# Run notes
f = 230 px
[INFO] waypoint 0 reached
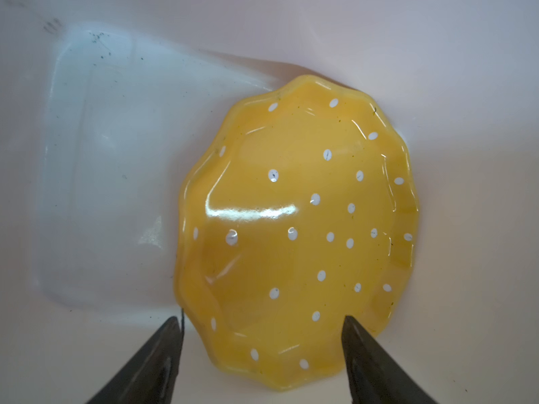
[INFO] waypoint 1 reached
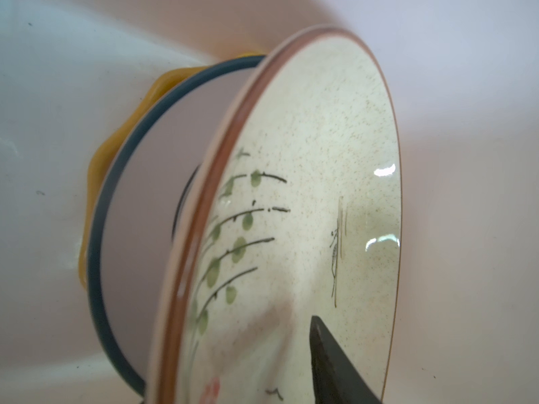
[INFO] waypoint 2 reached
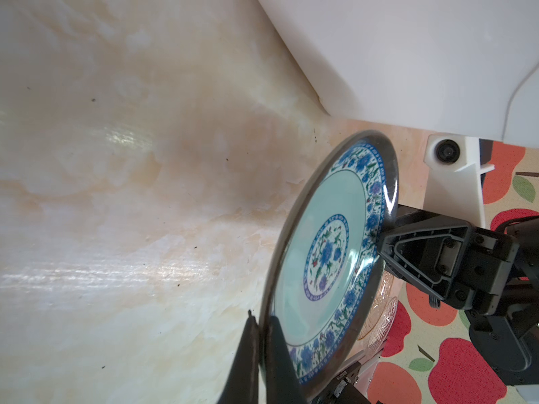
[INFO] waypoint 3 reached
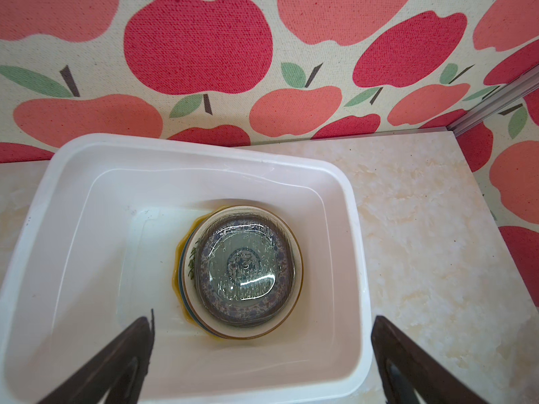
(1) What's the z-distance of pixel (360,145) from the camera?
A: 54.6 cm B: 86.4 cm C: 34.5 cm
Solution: A: 54.6 cm
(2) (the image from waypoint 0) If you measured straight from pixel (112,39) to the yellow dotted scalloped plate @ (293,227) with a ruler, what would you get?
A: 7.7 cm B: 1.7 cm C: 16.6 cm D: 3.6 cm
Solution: C: 16.6 cm
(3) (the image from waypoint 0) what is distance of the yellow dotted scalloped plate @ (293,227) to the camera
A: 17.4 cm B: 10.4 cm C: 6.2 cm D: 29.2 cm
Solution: A: 17.4 cm
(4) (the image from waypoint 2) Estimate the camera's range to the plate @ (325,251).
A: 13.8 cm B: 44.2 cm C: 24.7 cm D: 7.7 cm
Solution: A: 13.8 cm
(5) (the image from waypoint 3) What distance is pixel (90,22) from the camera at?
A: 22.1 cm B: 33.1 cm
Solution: A: 22.1 cm
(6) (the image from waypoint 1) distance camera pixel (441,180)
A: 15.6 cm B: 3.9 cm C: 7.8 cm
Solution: A: 15.6 cm
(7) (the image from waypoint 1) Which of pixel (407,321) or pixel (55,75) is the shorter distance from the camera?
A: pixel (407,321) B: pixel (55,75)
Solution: B: pixel (55,75)
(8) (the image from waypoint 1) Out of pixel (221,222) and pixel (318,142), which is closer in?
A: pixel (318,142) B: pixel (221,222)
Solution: B: pixel (221,222)
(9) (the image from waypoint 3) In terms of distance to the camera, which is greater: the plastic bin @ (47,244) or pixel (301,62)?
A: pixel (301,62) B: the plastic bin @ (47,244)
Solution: A: pixel (301,62)
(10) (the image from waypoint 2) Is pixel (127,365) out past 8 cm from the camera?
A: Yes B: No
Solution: A: Yes
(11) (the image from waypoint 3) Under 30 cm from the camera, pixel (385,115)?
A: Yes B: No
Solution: B: No
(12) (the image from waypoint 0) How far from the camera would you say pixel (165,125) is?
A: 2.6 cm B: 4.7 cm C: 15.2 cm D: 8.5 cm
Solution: C: 15.2 cm
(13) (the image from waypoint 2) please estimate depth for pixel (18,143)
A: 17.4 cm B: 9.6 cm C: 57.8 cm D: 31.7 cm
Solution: B: 9.6 cm
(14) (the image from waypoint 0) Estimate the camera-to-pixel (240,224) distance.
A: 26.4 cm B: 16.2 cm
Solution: B: 16.2 cm
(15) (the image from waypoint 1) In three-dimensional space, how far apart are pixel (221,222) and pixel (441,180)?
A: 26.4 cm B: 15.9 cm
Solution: B: 15.9 cm
